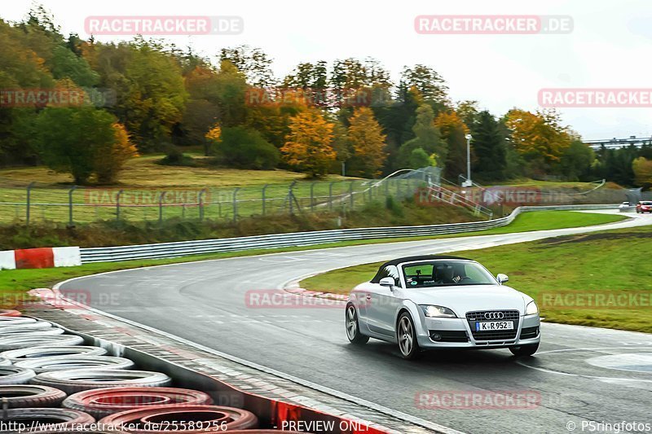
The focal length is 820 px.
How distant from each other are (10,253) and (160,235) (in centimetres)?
1197

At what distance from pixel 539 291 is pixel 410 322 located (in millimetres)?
13620

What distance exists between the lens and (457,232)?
61.1 meters

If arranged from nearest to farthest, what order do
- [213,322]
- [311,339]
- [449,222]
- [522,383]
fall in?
[522,383] < [311,339] < [213,322] < [449,222]

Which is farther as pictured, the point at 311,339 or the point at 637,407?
the point at 311,339

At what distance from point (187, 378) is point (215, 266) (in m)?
27.7

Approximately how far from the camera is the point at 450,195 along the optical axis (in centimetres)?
7031

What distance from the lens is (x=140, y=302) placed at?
21000 millimetres

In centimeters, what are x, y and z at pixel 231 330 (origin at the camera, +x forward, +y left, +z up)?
(1532, 175, -211)

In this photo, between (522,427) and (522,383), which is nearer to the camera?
(522,427)

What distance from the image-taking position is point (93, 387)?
24.9 ft

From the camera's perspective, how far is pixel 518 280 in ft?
90.0

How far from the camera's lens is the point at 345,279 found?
29766 millimetres

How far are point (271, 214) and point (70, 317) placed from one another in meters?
35.8

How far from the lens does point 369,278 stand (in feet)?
97.7

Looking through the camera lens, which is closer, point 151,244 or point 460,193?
point 151,244

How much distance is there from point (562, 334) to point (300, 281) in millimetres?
15636

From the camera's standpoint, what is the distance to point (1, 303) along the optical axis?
809 inches

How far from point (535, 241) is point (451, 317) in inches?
1290

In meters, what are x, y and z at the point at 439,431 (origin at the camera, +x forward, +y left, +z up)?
(7.00, -0.97, -1.82)

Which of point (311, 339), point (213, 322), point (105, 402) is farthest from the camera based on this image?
point (213, 322)

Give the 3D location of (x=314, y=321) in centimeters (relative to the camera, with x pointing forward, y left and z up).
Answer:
(1697, 24, -215)

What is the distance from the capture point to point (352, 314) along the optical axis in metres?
13.6
